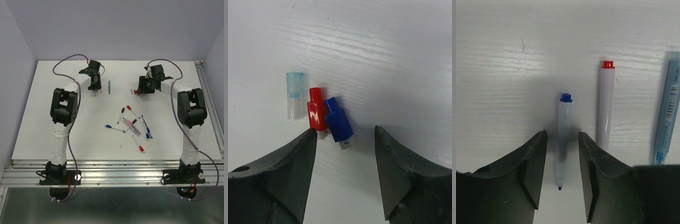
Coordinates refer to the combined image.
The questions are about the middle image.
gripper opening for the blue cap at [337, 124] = 0.6 in.
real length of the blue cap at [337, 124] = 1.3 in.
